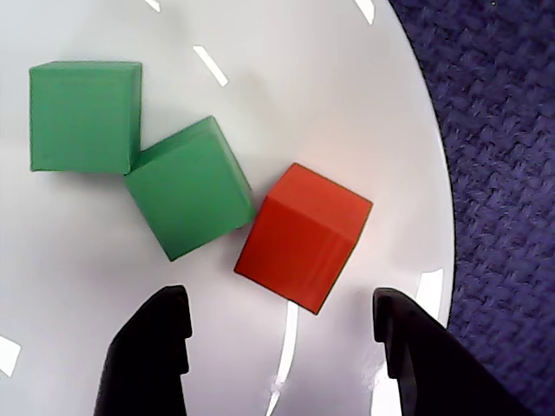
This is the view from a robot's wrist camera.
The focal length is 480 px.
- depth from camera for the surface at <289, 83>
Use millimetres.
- 113 mm.
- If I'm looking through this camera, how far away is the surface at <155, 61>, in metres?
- It's roughly 0.107 m from the lens.
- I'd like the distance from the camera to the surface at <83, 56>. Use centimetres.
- 10.2 cm.
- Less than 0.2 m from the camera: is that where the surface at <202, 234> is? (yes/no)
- Yes.
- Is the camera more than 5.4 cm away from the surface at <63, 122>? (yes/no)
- Yes.
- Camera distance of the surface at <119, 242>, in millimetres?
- About 122 mm from the camera.
